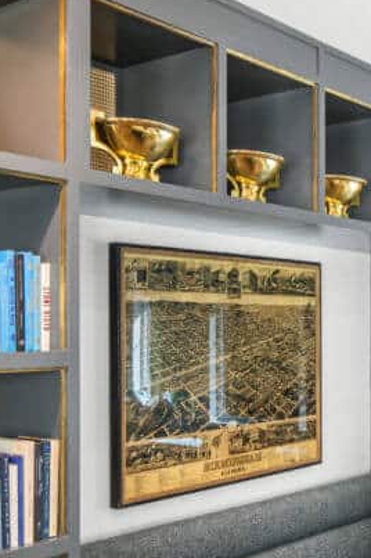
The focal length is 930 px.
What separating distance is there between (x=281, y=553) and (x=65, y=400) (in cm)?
143

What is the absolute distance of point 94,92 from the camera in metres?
2.78

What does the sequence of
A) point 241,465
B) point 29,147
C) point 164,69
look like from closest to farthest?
1. point 29,147
2. point 164,69
3. point 241,465

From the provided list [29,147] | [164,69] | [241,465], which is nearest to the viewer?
[29,147]

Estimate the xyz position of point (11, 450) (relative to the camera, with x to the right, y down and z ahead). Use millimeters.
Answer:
(-395, 391, 2091)

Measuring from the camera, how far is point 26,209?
2.20m

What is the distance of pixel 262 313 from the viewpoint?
344cm

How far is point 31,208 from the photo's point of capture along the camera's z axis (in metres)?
2.19

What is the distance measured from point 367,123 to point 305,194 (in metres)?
0.68

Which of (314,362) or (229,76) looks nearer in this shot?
(229,76)

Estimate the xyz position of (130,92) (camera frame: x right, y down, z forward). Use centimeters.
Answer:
(-16, -56, 284)

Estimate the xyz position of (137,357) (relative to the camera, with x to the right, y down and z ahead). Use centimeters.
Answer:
(-15, 24, 286)

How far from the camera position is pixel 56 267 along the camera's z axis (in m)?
2.12

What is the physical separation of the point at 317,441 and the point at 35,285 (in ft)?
6.47

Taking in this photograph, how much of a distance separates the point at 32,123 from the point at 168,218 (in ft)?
2.79

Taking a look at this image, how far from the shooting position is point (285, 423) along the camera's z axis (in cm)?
354

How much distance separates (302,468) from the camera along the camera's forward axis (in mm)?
3650

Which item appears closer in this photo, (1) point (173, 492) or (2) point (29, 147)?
(2) point (29, 147)

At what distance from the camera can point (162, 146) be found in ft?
8.48

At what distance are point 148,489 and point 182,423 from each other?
0.26 m

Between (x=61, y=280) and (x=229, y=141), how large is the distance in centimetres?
132

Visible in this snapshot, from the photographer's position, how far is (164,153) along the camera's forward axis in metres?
2.61

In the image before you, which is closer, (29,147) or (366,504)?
(29,147)
